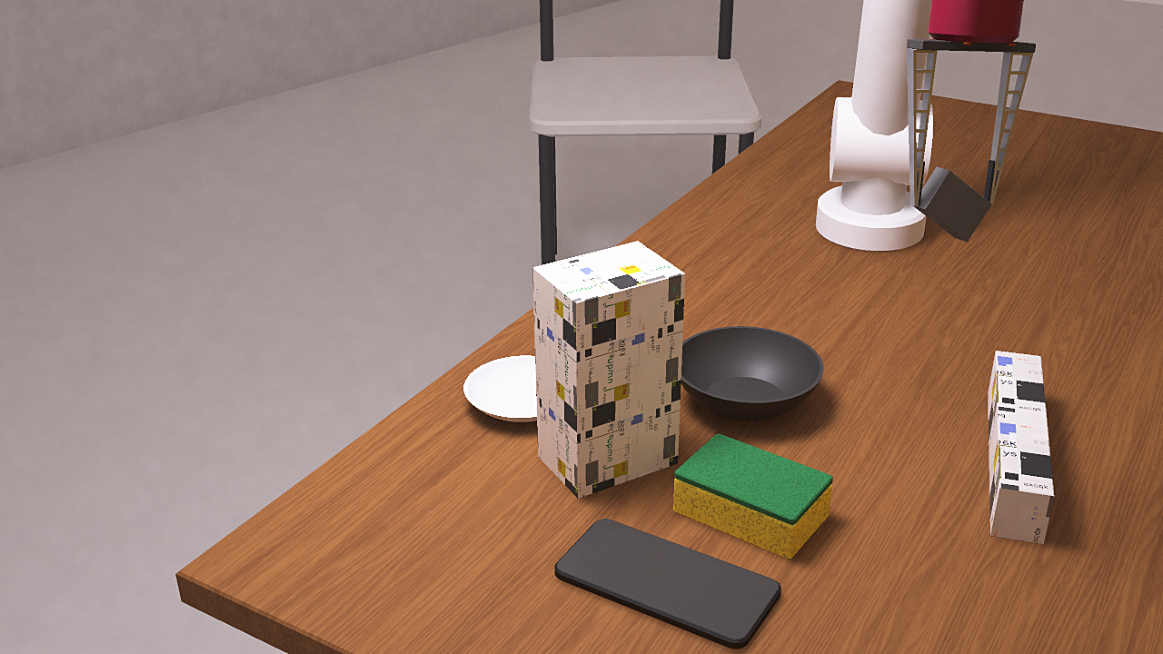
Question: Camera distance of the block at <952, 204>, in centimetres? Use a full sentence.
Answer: The camera is separated from the block at <952, 204> by 82.2 cm.

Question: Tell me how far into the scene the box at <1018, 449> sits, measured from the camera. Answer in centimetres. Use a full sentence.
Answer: Judging by eye, the box at <1018, 449> is 92.7 cm from the camera.

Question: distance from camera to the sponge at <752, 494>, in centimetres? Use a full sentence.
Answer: The camera sees the sponge at <752, 494> at a depth of 89.2 cm.

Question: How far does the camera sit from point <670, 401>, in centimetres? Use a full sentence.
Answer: From the lens, point <670, 401> is about 95.5 cm away.

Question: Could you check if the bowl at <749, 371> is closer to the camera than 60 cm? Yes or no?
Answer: no

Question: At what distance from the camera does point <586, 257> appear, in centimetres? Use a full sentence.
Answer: From the lens, point <586, 257> is about 93.0 cm away.

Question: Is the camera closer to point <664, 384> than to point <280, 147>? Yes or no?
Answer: yes

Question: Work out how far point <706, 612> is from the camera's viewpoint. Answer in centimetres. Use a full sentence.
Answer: Point <706, 612> appears at a camera distance of 82.5 cm.

